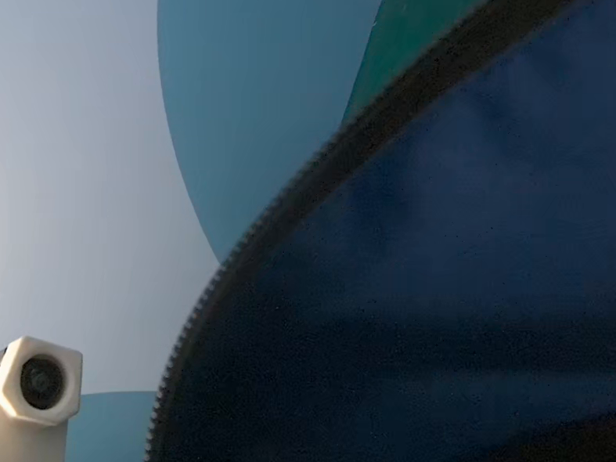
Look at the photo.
how far the point at x=109, y=263 from the point at x=118, y=276
(Unit: m) Tell me briefly.
It's about 0.017 m.

distance camera the point at x=41, y=271
(Unit: m) Tell me briefly.
It's 0.511 m away.

Kindly provide the distance between the point at x=275, y=40 and the point at x=55, y=302. (Unit: m) Tell me briefly.
Straight line: 0.344 m.

What depth would a depth sensor at the camera report for the point at x=118, y=276? (Unit: m) Tell me briefly.
It's roughly 0.543 m from the lens.

distance camera the point at x=102, y=304
(Unit: m) Tell me briefly.
Somewhere near 0.545 m.

Estimate the camera's range to the point at x=178, y=163. (Unit: m) Tell me briefly.
About 0.535 m.

How far off is the point at x=275, y=40 from whoever took this picture? (Unit: m) Tell me briefly.
0.539 m.

